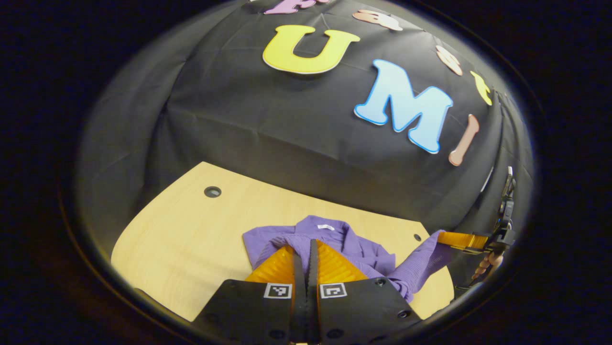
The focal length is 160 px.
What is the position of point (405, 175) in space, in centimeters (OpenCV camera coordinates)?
(43.3, -0.1, 56.2)

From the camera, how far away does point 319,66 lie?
427 mm

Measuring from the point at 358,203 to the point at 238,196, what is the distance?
50.0 centimetres

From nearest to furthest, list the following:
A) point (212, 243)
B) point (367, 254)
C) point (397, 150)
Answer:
point (212, 243)
point (367, 254)
point (397, 150)

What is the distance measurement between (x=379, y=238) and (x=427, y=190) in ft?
1.266

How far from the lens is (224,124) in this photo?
0.543 m

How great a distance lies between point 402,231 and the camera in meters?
0.569

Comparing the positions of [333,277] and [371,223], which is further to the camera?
[371,223]

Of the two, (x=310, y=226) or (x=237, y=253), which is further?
(x=310, y=226)

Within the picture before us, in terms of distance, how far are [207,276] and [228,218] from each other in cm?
20.6

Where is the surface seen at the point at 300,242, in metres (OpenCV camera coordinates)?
(-0.005, 0.070, 0.130)

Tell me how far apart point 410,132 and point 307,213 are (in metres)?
0.535

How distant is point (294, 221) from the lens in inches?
18.38

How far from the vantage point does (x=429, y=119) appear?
436 millimetres

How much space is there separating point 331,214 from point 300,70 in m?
0.629

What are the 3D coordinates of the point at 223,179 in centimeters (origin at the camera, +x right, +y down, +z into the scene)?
(-31.6, 1.8, 52.8)

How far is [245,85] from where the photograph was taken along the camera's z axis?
47.1 centimetres

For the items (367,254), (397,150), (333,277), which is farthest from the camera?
(397,150)

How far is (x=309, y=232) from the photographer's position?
1.416ft

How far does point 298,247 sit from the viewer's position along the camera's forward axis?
4.77 inches

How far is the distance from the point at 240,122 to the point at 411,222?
1019mm

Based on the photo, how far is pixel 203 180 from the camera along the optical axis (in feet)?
1.554

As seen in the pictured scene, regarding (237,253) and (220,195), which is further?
(220,195)
